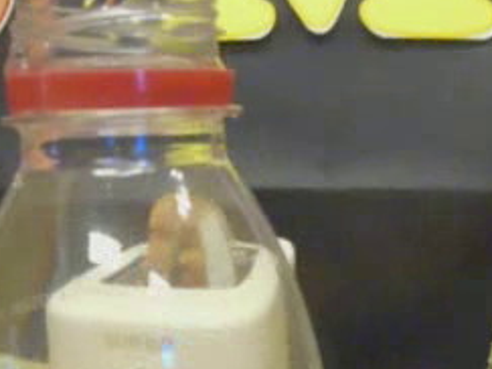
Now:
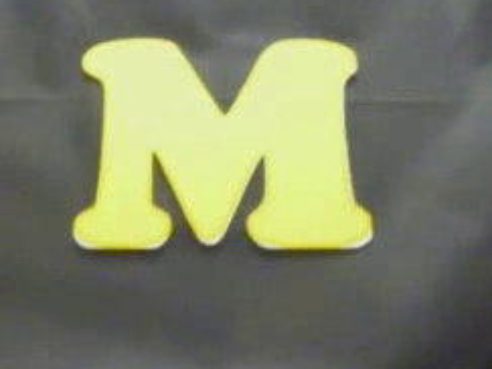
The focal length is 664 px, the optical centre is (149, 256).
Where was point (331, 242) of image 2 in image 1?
[455, 31]
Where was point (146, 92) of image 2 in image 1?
out of view
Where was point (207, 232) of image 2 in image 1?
[316, 20]
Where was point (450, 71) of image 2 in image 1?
out of view
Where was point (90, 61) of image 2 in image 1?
out of view
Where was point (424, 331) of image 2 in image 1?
out of view
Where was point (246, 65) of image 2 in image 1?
out of view
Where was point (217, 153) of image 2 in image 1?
out of view
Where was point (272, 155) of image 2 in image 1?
out of view
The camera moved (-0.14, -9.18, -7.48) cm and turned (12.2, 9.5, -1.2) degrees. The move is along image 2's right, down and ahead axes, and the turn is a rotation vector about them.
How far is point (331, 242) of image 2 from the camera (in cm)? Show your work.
In image 1: (455, 31)
Lens distortion: too large to triangulate
Estimated depth: about 71.3 cm
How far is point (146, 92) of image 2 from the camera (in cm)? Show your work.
In image 1: out of view, so can't triangulate
Estimated depth: about 77.5 cm
